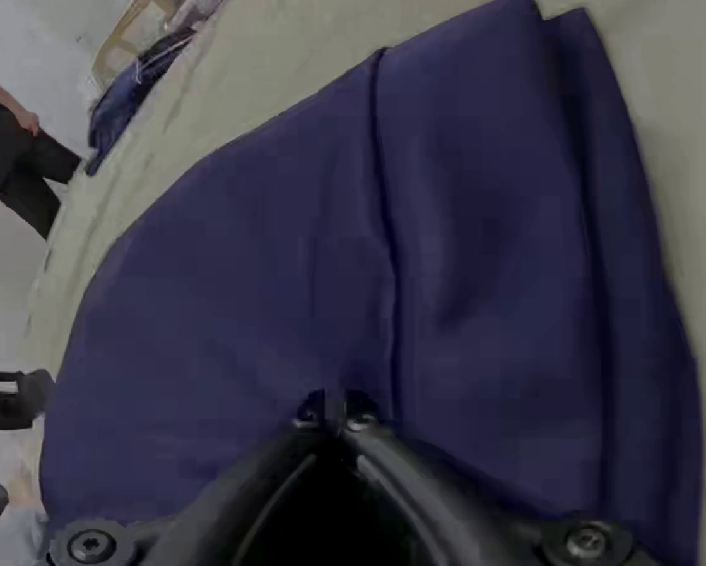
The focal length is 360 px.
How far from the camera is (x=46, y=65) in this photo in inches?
63.75

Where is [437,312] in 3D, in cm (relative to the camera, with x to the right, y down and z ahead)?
(2.5, 0.9, 10.4)

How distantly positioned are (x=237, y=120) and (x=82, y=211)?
558mm

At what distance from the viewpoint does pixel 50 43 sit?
5.347 ft

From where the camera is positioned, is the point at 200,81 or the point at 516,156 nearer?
the point at 516,156

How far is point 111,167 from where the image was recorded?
514mm

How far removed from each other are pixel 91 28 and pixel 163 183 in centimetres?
329.3

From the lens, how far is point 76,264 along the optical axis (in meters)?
0.45

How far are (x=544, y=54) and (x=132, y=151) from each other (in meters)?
0.55

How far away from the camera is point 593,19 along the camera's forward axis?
3.99 inches

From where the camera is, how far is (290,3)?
0.963ft

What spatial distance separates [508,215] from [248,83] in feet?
0.86

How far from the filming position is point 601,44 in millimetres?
96

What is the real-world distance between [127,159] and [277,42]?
0.34m

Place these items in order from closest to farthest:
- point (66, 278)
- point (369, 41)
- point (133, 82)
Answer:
point (369, 41), point (66, 278), point (133, 82)

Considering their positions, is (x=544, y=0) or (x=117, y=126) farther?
(x=117, y=126)

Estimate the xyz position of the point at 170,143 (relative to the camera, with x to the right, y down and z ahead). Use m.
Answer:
(-0.199, -0.148, 0.337)

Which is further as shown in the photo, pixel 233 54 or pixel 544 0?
pixel 233 54

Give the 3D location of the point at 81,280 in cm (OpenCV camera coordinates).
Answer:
(-35.6, 0.7, 38.6)

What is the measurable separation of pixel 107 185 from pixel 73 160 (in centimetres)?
115.4

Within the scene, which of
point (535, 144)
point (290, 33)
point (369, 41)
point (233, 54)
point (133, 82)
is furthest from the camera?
point (133, 82)

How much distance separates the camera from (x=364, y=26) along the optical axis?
0.635 ft

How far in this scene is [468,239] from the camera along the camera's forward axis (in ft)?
0.34
